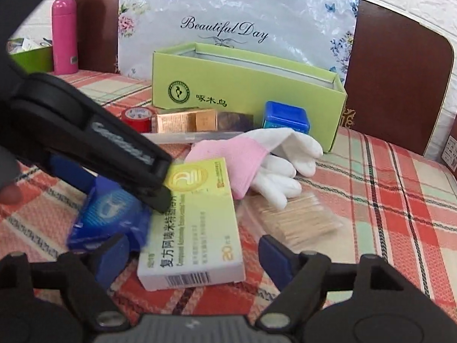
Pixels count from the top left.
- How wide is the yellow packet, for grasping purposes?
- 5.9cm
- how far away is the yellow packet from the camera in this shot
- 18.2cm
